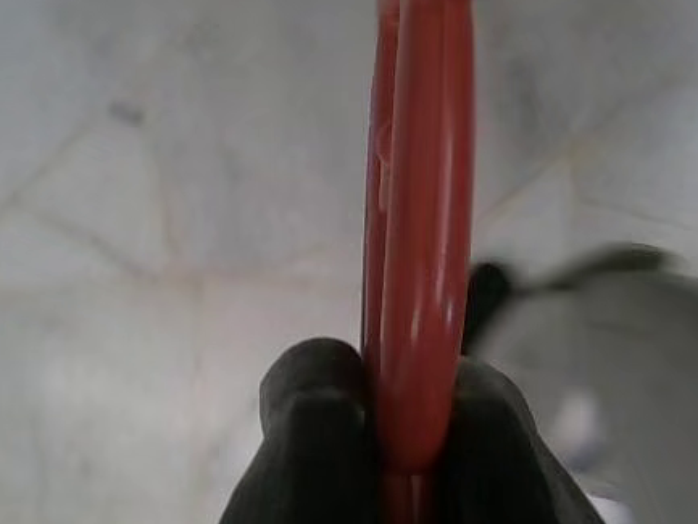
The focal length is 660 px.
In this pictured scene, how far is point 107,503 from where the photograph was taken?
70.9 cm

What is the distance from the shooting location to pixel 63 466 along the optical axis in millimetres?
708

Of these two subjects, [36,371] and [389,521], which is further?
[36,371]

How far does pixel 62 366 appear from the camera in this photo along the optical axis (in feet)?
2.267

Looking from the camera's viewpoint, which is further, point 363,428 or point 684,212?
point 684,212

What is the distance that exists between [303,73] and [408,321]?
598 millimetres

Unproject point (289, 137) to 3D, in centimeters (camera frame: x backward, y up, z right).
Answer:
(-64.4, 11.9, -5.8)

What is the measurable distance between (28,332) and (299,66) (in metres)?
0.400

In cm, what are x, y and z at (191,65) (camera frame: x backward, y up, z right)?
(-64.2, 18.9, -15.3)

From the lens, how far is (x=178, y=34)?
63.9cm

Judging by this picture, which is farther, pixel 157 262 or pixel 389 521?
pixel 157 262

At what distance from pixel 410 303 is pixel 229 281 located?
611 millimetres

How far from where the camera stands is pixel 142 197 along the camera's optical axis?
66.1 centimetres

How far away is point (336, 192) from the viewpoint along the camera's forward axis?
647 mm

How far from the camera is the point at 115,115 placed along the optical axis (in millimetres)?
653

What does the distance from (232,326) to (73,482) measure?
0.873 feet

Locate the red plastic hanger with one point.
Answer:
(419, 194)

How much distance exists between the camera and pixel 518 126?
0.627m
